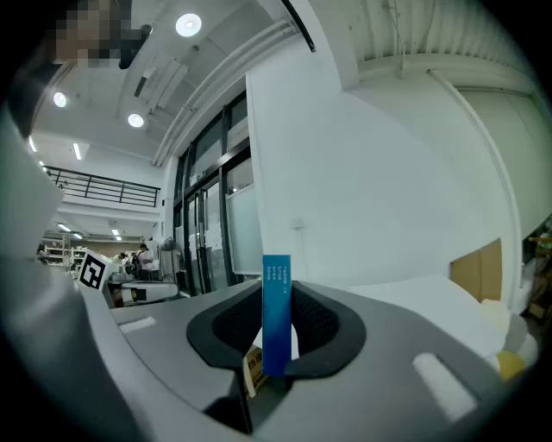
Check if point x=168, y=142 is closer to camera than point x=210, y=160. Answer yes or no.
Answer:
no
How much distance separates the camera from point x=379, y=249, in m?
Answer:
around 0.72 m
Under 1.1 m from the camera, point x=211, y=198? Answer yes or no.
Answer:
no
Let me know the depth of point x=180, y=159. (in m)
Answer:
around 4.18 m
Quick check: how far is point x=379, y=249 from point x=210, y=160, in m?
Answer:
around 3.50 m
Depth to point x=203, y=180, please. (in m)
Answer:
around 2.57 m
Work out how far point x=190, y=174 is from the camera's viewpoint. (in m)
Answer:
around 3.50 m
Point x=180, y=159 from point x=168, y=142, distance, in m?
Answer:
around 0.86 m
